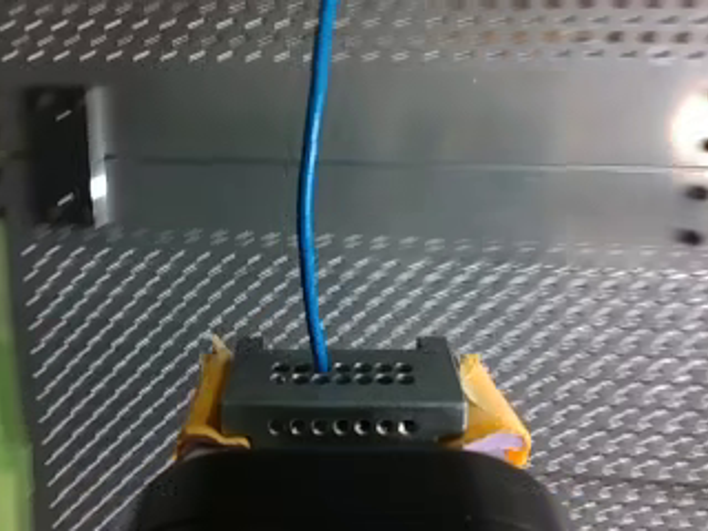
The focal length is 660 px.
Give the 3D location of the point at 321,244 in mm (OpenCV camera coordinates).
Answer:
(-23, -15, 484)

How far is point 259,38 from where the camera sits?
453mm

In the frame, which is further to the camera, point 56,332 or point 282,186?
point 56,332

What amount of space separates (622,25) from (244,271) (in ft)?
0.983

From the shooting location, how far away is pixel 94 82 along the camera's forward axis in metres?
0.474

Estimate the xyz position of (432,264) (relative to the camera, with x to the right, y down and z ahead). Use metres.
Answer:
(0.056, -0.001, 0.478)

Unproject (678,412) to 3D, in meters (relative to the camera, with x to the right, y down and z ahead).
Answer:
(0.231, 0.105, 0.484)

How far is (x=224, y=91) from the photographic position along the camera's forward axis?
46.4 centimetres

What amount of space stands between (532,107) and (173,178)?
254 mm

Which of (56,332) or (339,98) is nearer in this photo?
(339,98)

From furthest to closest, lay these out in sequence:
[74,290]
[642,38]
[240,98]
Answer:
[74,290]
[240,98]
[642,38]

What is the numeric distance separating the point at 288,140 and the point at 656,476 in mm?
364

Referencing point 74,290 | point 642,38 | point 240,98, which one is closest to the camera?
point 642,38

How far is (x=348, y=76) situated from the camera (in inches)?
17.80

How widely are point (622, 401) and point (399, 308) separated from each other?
17.4 cm

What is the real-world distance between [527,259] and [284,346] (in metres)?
0.190

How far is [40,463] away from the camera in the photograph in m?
0.559

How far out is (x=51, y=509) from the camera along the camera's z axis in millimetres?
570

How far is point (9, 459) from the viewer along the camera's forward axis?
0.562 m

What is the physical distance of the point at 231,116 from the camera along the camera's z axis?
1.536ft

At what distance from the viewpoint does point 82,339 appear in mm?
525

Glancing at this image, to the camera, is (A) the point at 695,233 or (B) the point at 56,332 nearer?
(A) the point at 695,233

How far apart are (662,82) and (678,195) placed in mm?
73
